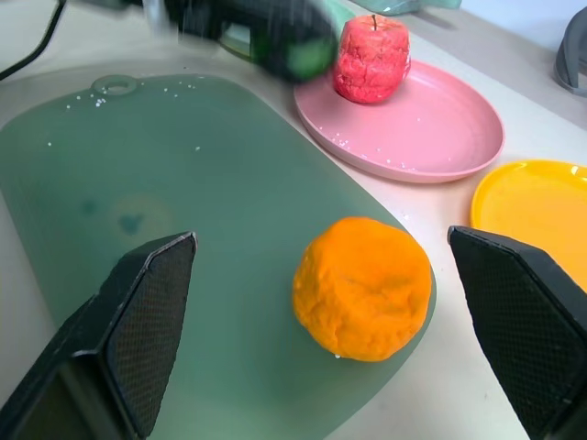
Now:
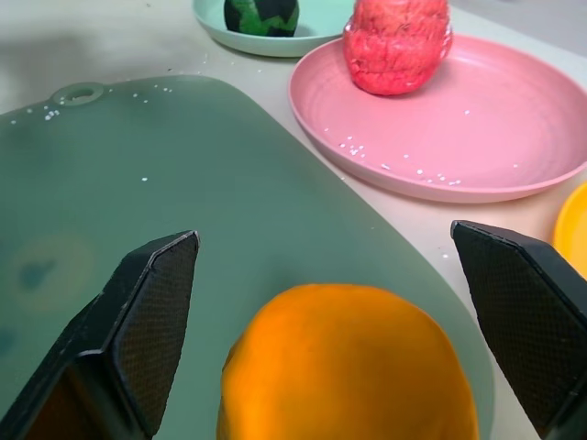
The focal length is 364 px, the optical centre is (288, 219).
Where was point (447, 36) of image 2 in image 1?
[407, 63]
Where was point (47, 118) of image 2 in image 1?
[97, 105]
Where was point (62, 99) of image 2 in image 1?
[104, 89]
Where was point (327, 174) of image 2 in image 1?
[326, 160]
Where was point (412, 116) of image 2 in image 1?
[381, 120]
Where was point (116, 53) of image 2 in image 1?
[135, 49]
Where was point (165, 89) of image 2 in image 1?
[189, 86]
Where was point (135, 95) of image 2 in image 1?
[165, 90]
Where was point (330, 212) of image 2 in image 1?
[331, 186]
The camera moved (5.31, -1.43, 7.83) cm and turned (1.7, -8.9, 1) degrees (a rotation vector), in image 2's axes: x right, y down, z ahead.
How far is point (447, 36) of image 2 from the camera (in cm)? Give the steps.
In image 1: (407, 63)
Lens distortion: small
Without the rotation = (407, 63) rotated by (-1.7, 8.9, -1) degrees = (469, 63)
Disparity in y = 63 - 36 = 27 px
Pixels from centre = 63 - 219 = -156 px
Depth = (focal length × move down - pixels from centre × move ahead) / disparity = (364 × (-1.43) - (-156) × 7.83) / 27 = (-520.52 - (-1221.48)) / 27 = 700.96 / 27 = 26.0 cm
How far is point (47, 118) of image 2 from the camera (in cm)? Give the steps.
In image 1: (97, 105)
Lens distortion: small
Without the rotation = (97, 105) rotated by (-1.7, 8.9, -1) degrees = (164, 126)
Disparity in x = 164 - 47 = 117 px
Pixels from centre = 164 - 288 = -124 px
Depth = (focal length × move right - pixels from centre × move ahead) / disparity = (364 × 5.31 - (-124) × 7.83) / 117 = (1932.84 - (-970.92)) / 117 = 2903.76 / 117 = 24.8 cm
